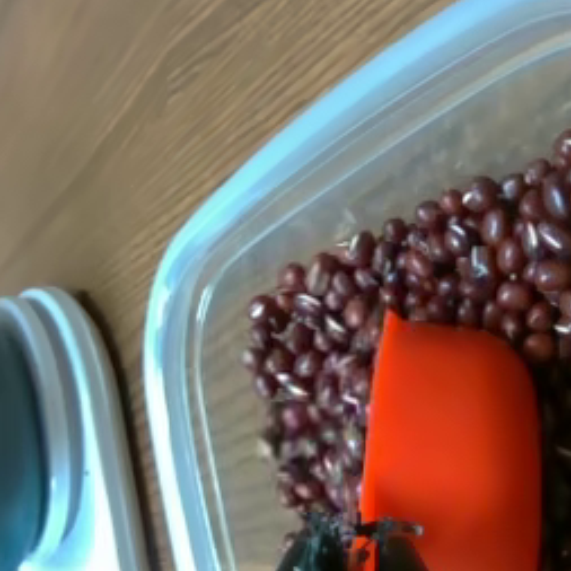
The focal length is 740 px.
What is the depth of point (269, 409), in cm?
18.3
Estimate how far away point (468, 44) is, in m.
0.103
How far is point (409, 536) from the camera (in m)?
0.115
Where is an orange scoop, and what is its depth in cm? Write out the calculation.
Pixel: (452, 450)
Edges: (365, 473), (540, 492)
Size in the image = sqrt((540 - 365)**2 + (492 - 473)**2) = 176 px
Actual size ~ 3.1 cm
Distance from the camera = focal length * actual size / size in the image = 740 * 3.1 / 176 = 13.0 cm
